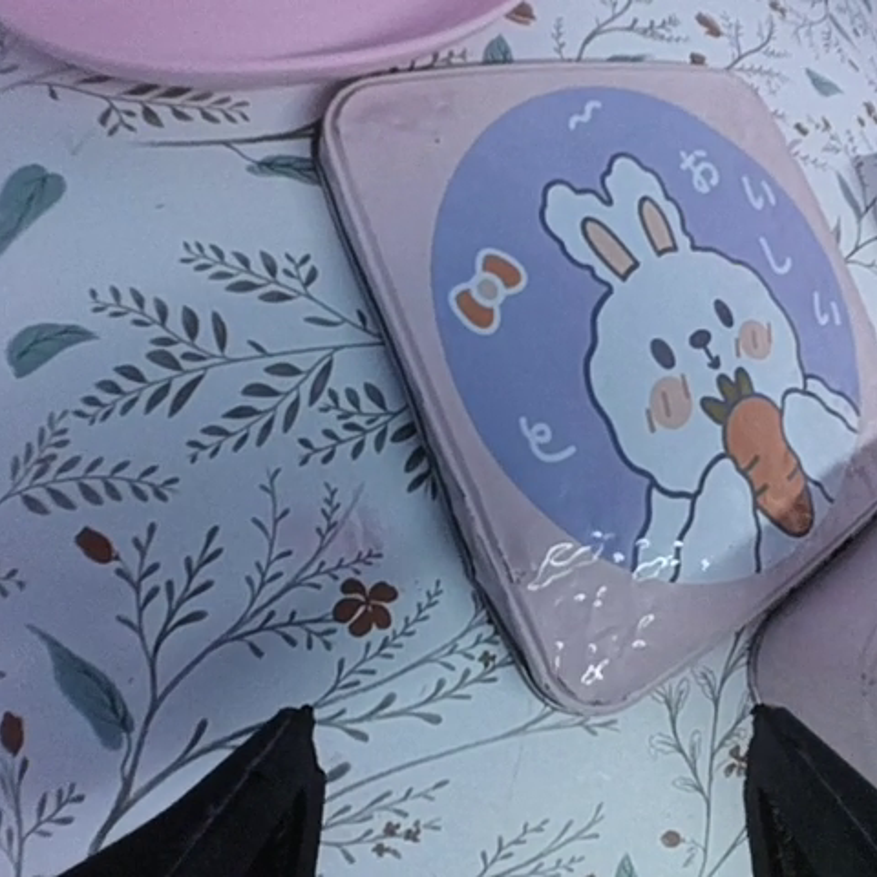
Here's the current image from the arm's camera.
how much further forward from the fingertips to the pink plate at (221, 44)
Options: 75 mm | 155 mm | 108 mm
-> 108 mm
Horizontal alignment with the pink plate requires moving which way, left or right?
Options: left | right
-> left
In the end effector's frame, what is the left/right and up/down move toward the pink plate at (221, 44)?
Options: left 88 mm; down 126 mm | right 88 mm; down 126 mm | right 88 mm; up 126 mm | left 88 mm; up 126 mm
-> left 88 mm; up 126 mm
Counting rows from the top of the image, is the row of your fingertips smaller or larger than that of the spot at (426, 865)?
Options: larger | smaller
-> smaller
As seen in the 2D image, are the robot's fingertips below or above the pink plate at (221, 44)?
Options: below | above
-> below
